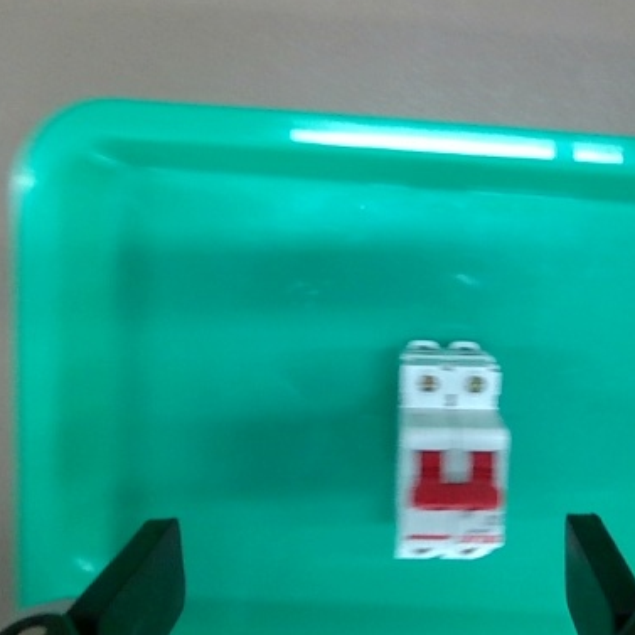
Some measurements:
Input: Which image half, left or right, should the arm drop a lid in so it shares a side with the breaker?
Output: right
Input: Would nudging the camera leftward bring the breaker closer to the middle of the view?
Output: no
